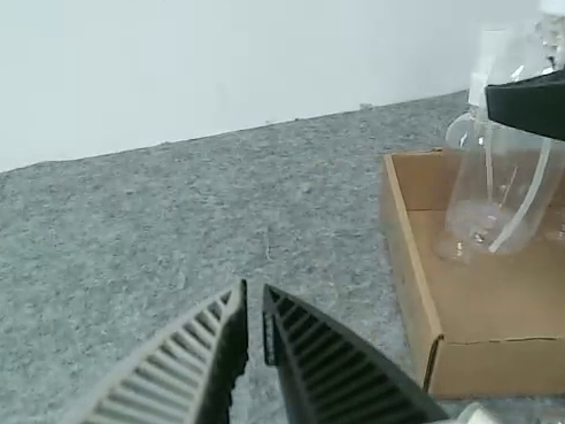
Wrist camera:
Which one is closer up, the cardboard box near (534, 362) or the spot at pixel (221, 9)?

the cardboard box near (534, 362)

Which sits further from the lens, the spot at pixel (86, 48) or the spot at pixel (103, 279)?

the spot at pixel (86, 48)

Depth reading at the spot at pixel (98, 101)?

53.7cm

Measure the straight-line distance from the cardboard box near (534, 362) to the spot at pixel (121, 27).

44.5cm

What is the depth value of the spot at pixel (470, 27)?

56.4cm

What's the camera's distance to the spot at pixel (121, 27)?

49.6cm

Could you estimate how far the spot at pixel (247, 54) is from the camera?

54.0cm

